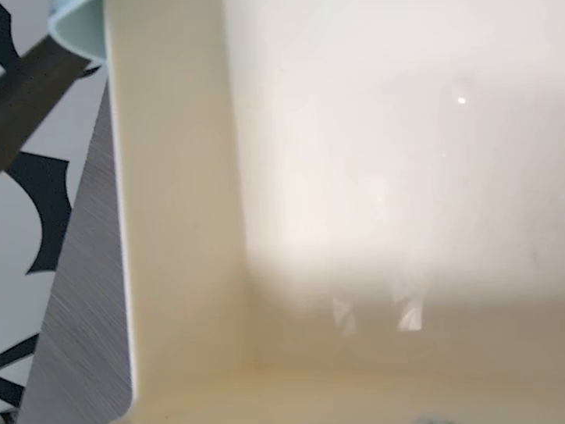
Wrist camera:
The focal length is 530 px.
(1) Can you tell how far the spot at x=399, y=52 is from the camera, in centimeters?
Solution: That's 11.7 cm.
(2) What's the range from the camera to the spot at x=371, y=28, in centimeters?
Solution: It's 12.3 cm away.
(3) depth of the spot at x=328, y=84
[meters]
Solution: 0.135 m from the camera.
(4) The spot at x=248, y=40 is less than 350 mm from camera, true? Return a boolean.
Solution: true
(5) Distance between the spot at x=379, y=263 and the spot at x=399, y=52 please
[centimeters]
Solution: They're about 4.7 cm apart.
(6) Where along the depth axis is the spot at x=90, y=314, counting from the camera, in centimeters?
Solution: 51.2 cm from the camera.
